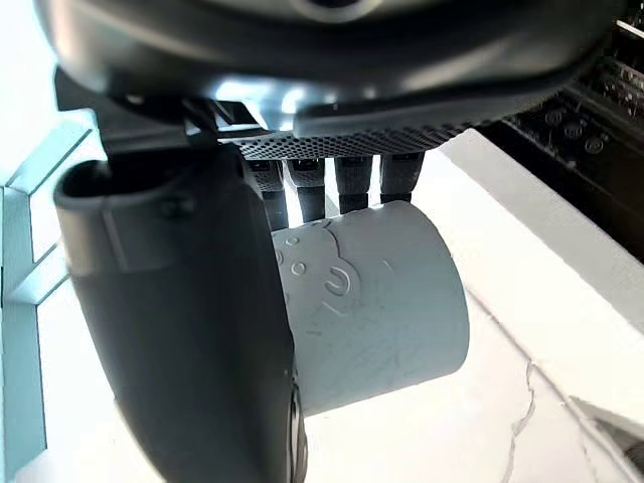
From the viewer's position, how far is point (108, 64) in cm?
4.1

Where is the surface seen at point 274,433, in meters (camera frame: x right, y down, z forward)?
(-0.012, 0.040, 0.065)

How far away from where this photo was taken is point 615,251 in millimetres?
248

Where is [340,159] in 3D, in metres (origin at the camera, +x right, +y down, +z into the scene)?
(0.005, -0.036, 0.126)

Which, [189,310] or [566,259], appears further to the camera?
[566,259]

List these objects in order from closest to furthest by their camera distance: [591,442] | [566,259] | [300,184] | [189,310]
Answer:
[189,310] → [300,184] → [566,259] → [591,442]

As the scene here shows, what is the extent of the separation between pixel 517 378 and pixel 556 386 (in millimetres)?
75

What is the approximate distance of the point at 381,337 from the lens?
0.314 feet

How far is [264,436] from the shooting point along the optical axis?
6.2cm

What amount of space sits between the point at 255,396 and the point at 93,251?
38 millimetres

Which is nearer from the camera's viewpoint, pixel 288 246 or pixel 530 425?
pixel 288 246

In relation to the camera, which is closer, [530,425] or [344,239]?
[344,239]

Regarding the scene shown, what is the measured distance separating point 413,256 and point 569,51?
2.62 inches

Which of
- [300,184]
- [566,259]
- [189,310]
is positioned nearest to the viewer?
[189,310]

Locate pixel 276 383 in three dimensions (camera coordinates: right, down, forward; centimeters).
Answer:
(-1.2, 3.1, 6.7)

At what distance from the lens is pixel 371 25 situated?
0.128ft

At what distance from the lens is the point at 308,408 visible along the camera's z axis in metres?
0.097

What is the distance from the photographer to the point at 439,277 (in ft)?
0.325

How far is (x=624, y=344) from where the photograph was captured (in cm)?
30.3

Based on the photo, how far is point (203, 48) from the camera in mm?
40

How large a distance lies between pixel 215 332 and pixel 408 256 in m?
0.069

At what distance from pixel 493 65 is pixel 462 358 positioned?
0.305ft

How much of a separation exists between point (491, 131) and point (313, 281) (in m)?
0.340
